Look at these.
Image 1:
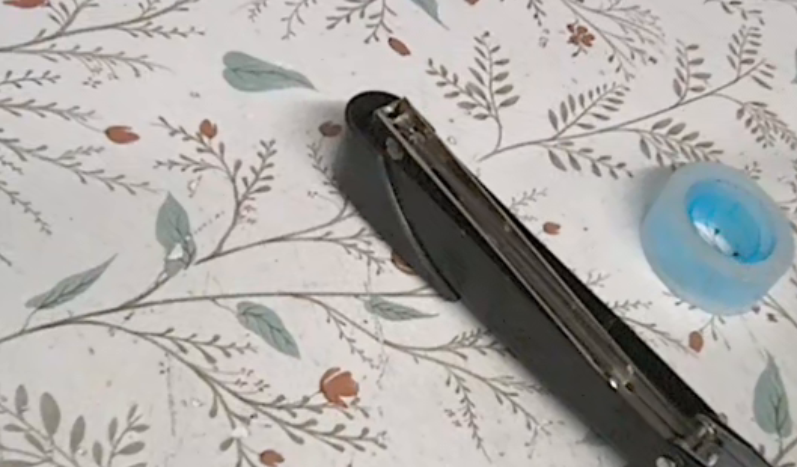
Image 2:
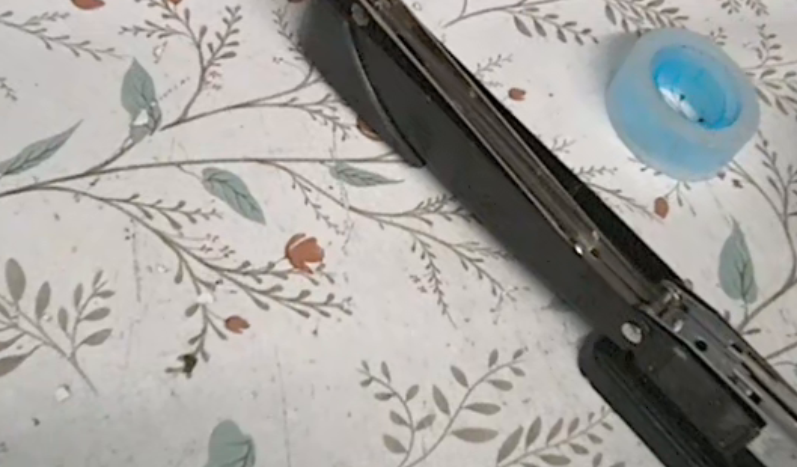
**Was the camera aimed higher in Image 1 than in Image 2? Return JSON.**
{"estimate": "yes"}

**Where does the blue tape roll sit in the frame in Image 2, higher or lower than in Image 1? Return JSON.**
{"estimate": "higher"}

